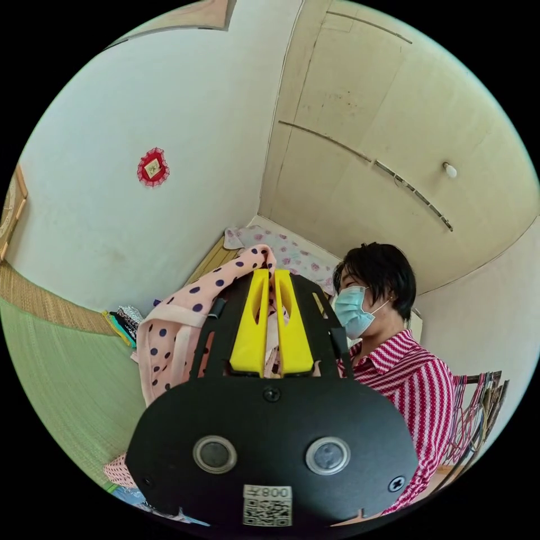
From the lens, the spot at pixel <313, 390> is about 48 mm away.
